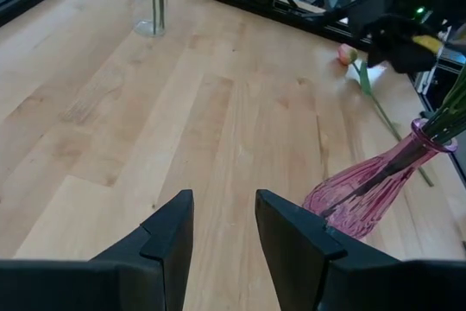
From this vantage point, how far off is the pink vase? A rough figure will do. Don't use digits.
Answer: Eleven inches.
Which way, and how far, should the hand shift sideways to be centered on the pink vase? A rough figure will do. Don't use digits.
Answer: Five inches to the right.
